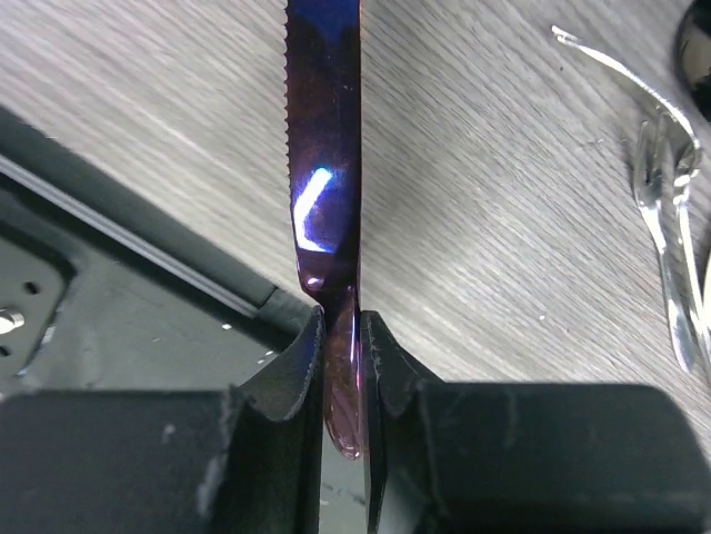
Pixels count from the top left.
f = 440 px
<question>Depth ordering question: point (x=491, y=20) in front of point (x=217, y=267) relative to the camera? Return JSON.</question>
<answer>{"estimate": true}</answer>
<question>Where along the depth axis is point (x=263, y=266), counting from the camera, in cm? Return JSON.</question>
<answer>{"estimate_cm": 17.4}</answer>
<question>Is point (x=57, y=300) or point (x=308, y=134) the nearer one? Return JSON.</question>
<answer>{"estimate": "point (x=308, y=134)"}</answer>
<question>Distance of point (x=278, y=302) from the lens, in cm? Return JSON.</question>
<answer>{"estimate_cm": 19.5}</answer>
<question>Estimate the camera's range to point (x=519, y=310). (in cm) Return JSON.</question>
<answer>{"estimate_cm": 18.2}</answer>
